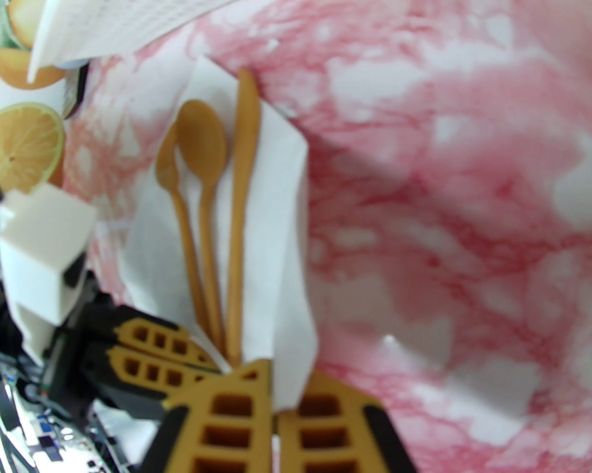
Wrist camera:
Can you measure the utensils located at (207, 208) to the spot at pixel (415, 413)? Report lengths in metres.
0.142
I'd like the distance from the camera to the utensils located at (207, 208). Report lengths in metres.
0.162
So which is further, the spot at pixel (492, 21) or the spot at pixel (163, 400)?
spot at pixel (163, 400)
